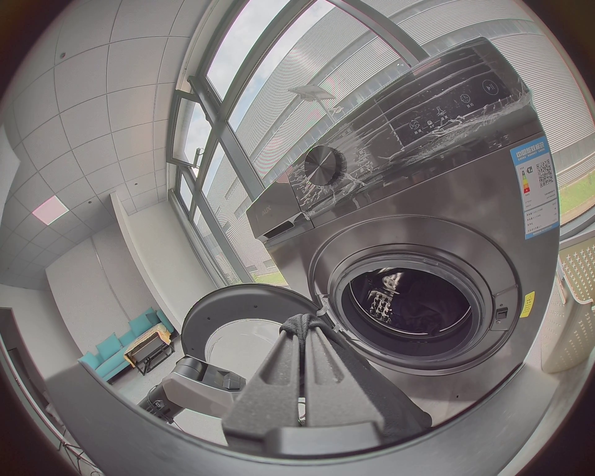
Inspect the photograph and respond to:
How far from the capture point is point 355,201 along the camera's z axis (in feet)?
0.726

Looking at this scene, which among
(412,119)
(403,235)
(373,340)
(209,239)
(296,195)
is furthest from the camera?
(209,239)

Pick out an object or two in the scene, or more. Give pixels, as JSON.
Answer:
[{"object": "white perforated laundry basket", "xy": [573, 297]}]

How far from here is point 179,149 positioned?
6.792ft

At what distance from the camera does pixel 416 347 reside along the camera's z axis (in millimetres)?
303

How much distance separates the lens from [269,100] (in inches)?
40.32

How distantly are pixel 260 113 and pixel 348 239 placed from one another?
4.641ft

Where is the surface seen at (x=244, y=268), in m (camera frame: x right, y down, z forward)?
(-0.904, 0.526, 2.600)

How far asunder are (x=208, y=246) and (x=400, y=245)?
12.785ft

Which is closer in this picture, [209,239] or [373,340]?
[373,340]

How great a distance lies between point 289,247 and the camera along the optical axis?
1.247ft

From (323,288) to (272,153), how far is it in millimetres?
1237

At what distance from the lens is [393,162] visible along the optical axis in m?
0.161

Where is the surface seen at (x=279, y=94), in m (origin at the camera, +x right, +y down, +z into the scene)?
(-0.135, -1.061, 0.949)

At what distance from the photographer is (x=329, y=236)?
0.290 meters

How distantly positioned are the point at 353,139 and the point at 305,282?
0.337 meters

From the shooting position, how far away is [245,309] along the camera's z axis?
357mm

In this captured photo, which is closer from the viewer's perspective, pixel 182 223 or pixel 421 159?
pixel 421 159
